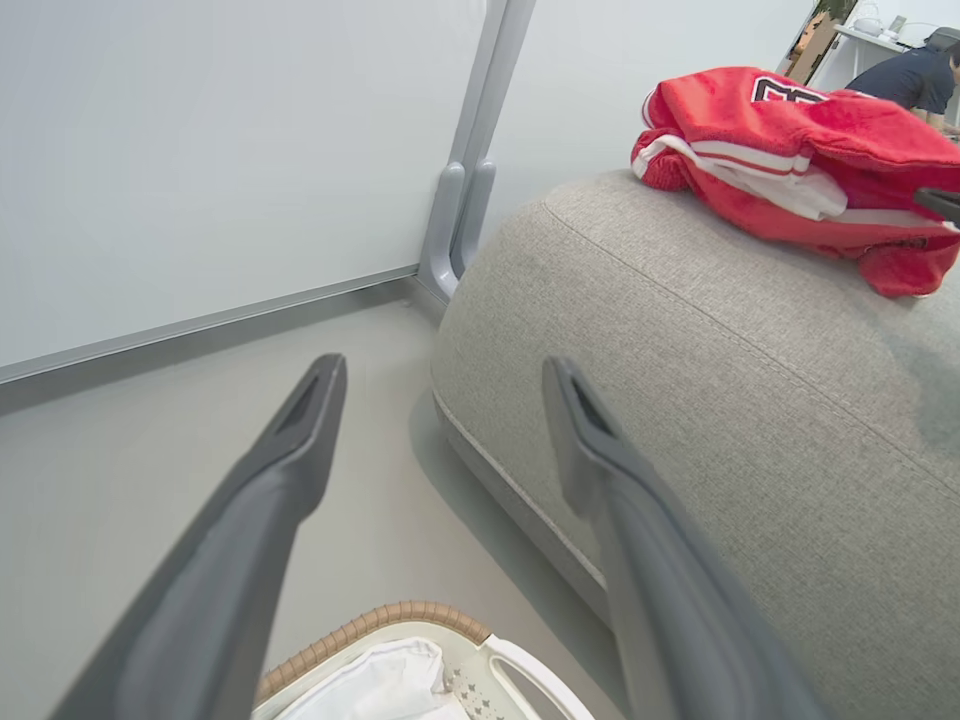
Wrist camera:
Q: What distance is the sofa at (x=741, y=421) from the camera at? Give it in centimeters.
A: It's roughly 29.6 centimeters from the lens.
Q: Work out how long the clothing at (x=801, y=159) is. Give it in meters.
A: It's about 0.236 meters long.
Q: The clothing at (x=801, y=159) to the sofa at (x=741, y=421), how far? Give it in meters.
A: I'd say 0.174 meters.
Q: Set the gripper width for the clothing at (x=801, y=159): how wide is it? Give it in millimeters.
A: Around 111 millimeters across.
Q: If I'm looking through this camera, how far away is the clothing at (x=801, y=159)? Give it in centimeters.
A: 30.3 centimeters.
